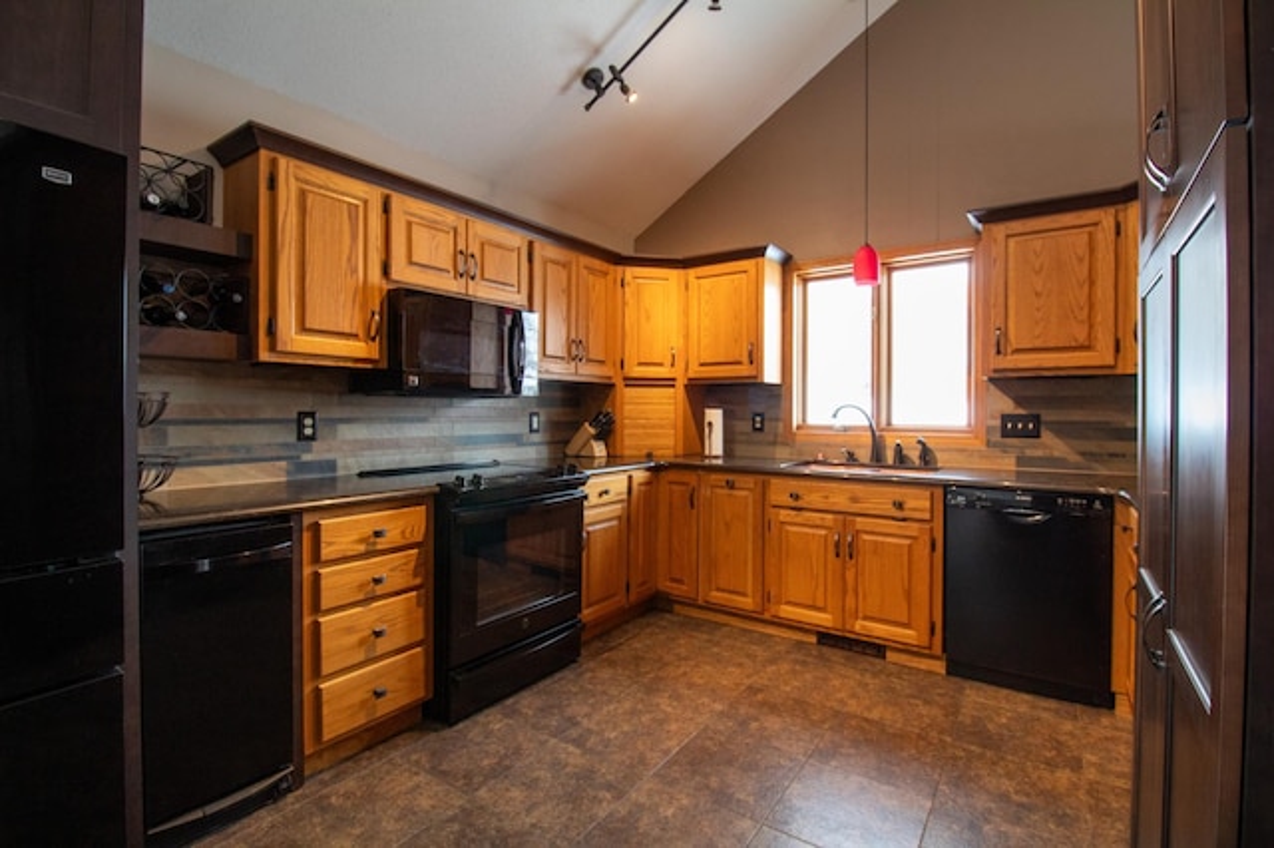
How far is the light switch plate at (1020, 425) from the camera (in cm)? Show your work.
Edges: (999, 425), (1041, 425)
Physical size ≈ 21.8 cm
Size in pixels = 1041 − 999 = 42 px
Focal length ≈ 610 px
Depth = focal length × physical size ÷ size in pixels = 610 × 21.8 ÷ 42 = 316.6 cm
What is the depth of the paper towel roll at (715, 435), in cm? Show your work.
Edges: (714, 407), (713, 457)
Physical size ≈ 33.1 cm
Size in pixels = √((714 − 713)² + (457 − 407)²) = 50 px
Depth = focal length × physical size ÷ size in pixels = 610 × 33.1 ÷ 50 = 403.8 cm
